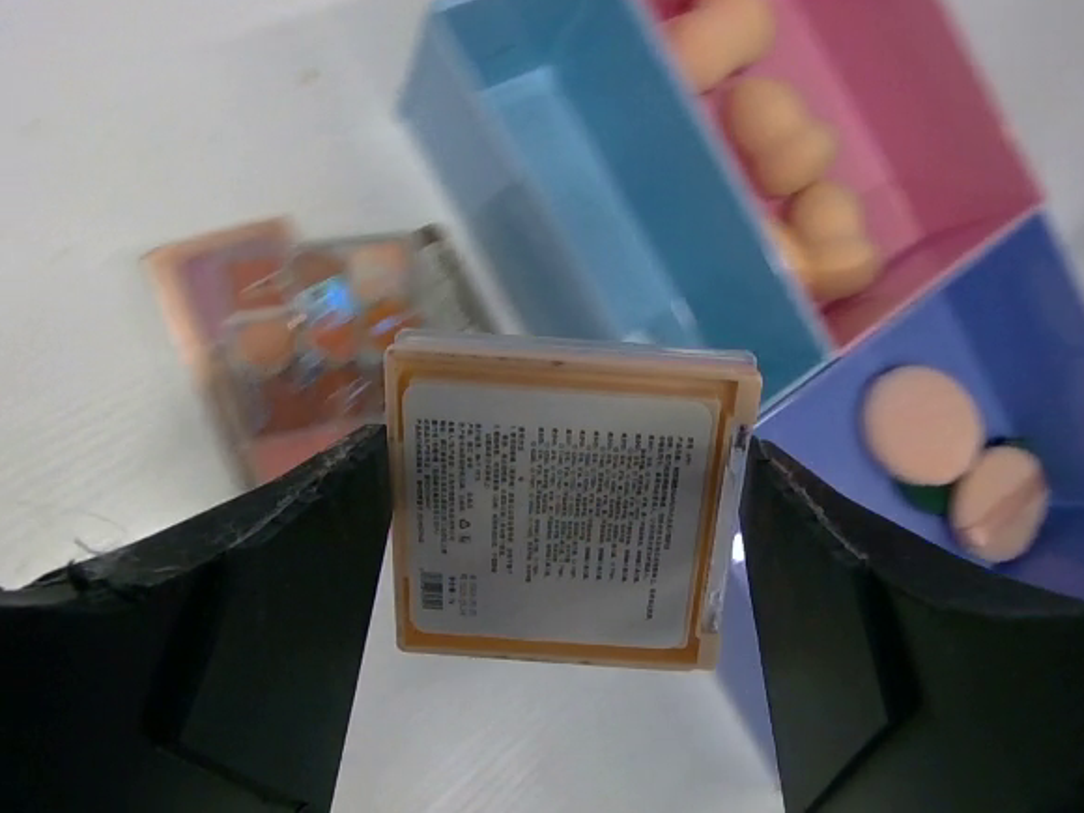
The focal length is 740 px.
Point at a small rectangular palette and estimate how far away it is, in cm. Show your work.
Location: (569, 498)
Edge pixels: (392, 490), (737, 512)
Apparent span = sqrt((737 - 392)^2 + (512 - 490)^2) = 346 px
Real span ≈ 6.6 cm
Distance = focal length * real span / apparent span = 740 * 6.6 / 346 = 14.1 cm
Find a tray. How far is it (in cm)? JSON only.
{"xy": [449, 73], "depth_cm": 23.4}
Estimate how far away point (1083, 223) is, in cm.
45.7
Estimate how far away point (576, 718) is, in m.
0.285
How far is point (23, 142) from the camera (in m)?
0.238
